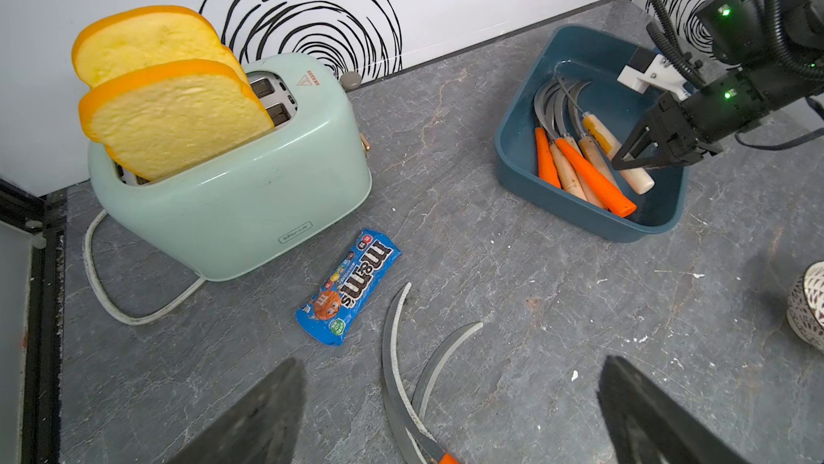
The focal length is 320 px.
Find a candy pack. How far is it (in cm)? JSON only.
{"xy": [349, 285], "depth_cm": 37.7}
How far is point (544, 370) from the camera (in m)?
0.357
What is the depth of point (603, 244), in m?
0.440
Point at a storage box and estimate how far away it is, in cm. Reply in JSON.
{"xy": [567, 207], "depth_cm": 41.3}
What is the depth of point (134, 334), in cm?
35.0
